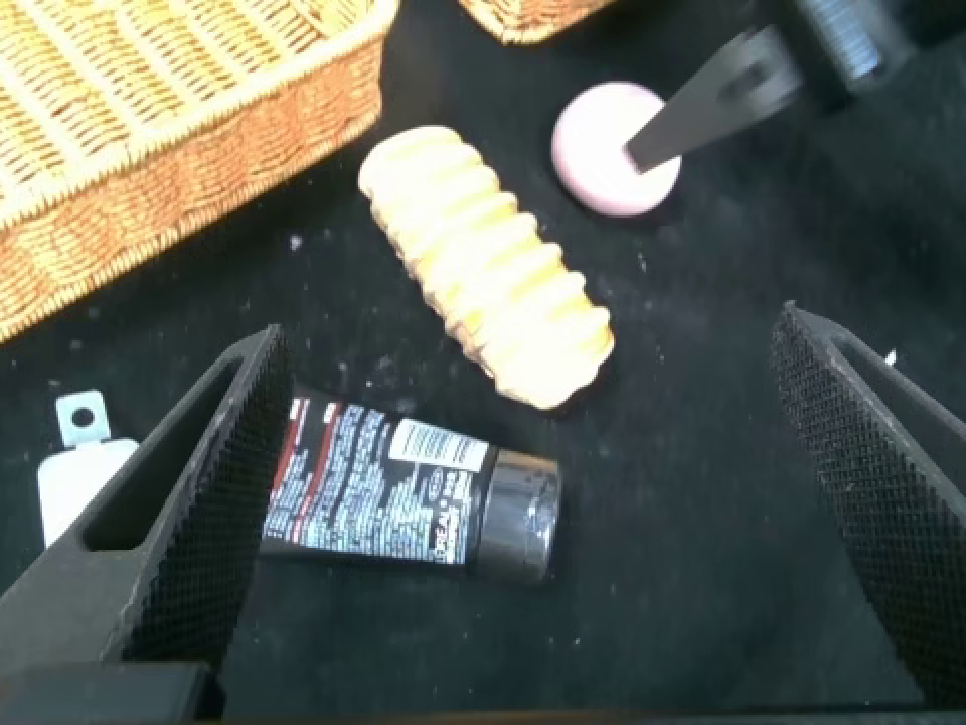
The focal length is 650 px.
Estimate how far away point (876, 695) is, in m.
0.285
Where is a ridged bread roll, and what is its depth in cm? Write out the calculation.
Location: (516, 309)
Edges: (386, 141), (580, 388)
Apparent size = √((580 − 386)² + (388 − 141)²) = 314 px
Actual size ≈ 14.4 cm
Depth = focal length × actual size ÷ apparent size = 650 × 14.4 ÷ 314 = 29.8 cm
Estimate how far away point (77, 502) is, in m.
0.235
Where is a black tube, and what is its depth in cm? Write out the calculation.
Location: (395, 490)
Edges: (403, 560), (430, 425)
Apparent size = √((430 − 403)² + (560 − 425)²) = 138 px
Actual size ≈ 5.1 cm
Depth = focal length × actual size ÷ apparent size = 650 × 5.1 ÷ 138 = 24.0 cm
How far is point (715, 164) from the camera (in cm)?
38.0
